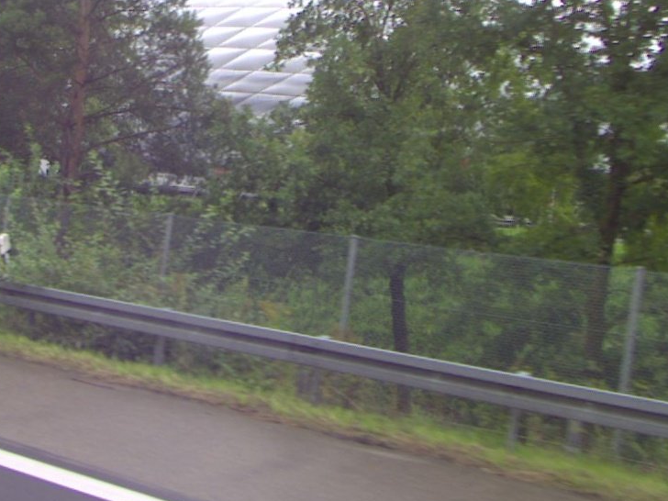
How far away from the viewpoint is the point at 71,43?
16.8 m

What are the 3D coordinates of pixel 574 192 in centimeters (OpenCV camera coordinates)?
(402, -98, 1692)

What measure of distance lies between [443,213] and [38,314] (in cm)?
801

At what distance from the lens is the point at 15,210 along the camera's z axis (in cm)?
1281

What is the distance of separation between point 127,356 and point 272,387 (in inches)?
74.4

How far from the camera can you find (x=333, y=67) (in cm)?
2024

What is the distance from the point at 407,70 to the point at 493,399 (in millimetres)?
14260

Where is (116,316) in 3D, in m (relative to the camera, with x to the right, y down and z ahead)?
(-2.56, 0.75, 10.47)

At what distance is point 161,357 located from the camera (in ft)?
34.6

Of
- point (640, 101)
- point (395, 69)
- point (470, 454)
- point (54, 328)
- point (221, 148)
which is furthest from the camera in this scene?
point (395, 69)

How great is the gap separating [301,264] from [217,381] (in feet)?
37.7

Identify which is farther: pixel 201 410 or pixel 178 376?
pixel 178 376

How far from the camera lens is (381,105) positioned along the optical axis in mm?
20137

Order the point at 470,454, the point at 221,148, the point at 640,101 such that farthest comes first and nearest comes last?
the point at 221,148, the point at 640,101, the point at 470,454

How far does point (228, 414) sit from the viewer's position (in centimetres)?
888

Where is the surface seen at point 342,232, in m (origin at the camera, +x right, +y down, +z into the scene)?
(0.11, -0.34, 18.39)

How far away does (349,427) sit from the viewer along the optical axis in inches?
348

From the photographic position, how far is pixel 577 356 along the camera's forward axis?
14.8 metres

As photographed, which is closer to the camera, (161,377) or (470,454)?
(470,454)

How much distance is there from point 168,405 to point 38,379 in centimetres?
140

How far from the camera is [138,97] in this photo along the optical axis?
1682 cm

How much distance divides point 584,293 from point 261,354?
784 cm

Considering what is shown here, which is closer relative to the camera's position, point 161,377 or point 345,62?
point 161,377
